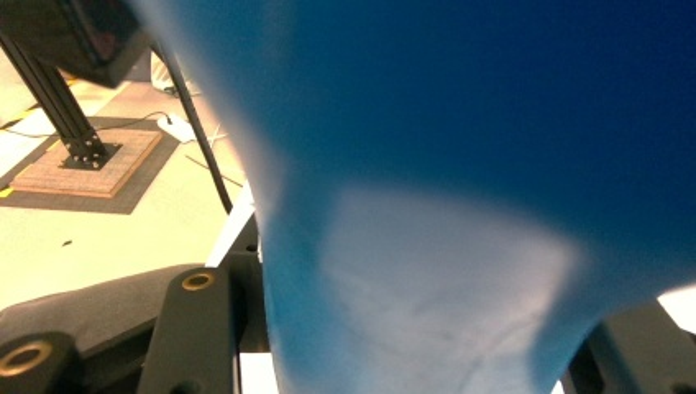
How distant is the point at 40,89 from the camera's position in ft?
4.13

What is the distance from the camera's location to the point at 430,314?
0.06 metres

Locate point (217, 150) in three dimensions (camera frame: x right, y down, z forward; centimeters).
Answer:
(-57.4, -20.3, 157.3)

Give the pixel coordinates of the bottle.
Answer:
(460,206)

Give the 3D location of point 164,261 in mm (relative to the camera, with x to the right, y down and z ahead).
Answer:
(-590, 212, 1148)

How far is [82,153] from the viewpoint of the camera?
1.43 m

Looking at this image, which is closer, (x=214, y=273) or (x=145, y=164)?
(x=214, y=273)

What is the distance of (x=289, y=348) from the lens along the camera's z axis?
7.7cm

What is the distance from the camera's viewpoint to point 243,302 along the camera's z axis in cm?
7.9

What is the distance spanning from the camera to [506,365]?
6.9 cm

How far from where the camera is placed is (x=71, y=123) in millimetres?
1365

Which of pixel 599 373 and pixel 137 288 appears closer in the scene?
pixel 599 373

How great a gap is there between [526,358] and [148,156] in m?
1.74

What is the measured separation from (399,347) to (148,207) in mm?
1459

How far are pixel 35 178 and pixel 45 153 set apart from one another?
0.19 metres

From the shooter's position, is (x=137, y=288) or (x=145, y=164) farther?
(x=145, y=164)

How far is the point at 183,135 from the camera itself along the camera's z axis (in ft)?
5.25
